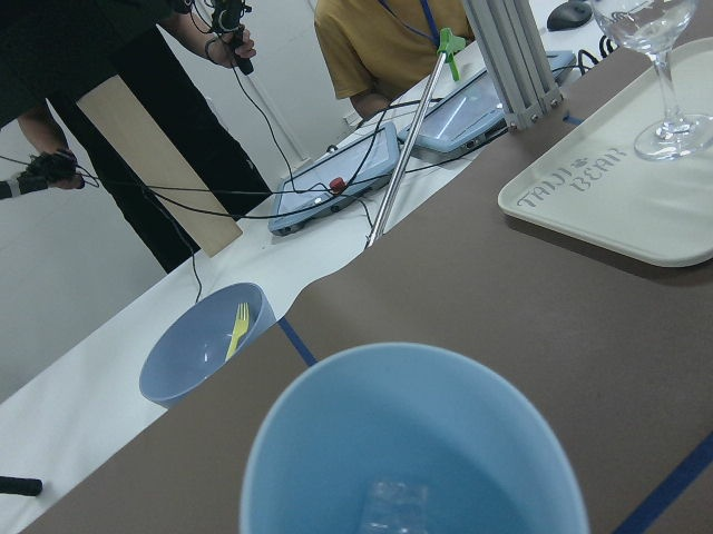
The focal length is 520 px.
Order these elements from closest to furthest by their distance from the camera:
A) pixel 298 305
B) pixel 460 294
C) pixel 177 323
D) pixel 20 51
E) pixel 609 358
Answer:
pixel 609 358
pixel 460 294
pixel 298 305
pixel 177 323
pixel 20 51

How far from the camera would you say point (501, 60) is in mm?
574

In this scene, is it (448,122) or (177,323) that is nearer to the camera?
(177,323)

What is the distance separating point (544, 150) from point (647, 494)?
38.5 centimetres

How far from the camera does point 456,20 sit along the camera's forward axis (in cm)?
143.5

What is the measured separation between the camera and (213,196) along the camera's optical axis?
109.0cm

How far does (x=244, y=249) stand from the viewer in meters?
1.05

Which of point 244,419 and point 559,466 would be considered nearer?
point 559,466

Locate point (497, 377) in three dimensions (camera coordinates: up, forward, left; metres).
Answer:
(-0.040, 0.194, -0.053)

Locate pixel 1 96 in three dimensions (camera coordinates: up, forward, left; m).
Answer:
(0.305, 0.901, 0.622)

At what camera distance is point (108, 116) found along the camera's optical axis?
0.97 m

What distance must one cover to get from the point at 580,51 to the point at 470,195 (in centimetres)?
52.6

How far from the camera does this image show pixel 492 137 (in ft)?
2.82

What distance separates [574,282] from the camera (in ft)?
1.32

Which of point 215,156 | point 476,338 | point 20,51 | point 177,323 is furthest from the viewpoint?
point 215,156

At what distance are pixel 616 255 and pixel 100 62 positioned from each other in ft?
3.05

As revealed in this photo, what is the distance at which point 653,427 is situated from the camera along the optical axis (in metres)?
0.29

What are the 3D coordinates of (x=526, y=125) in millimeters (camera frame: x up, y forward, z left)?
(170, 608, -199)

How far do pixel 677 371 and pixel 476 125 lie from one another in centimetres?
62.5

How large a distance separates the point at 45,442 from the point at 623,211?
0.96 m

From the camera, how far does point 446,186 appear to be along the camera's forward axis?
615 millimetres

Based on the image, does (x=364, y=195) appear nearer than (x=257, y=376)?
No

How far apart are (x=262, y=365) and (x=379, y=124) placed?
708 mm
